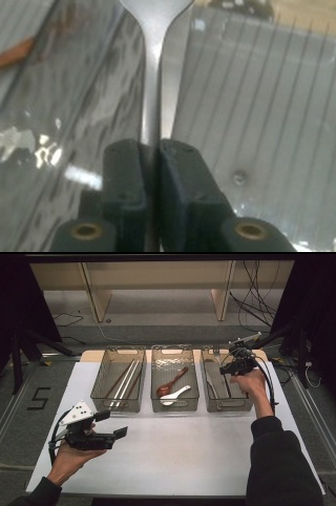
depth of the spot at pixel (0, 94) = 25 cm
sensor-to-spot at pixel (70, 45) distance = 21 cm
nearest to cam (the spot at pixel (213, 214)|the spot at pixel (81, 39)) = the spot at pixel (213, 214)
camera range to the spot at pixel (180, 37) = 26 cm
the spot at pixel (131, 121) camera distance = 24 cm
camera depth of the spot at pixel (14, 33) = 27 cm
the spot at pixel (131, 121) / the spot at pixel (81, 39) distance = 6 cm
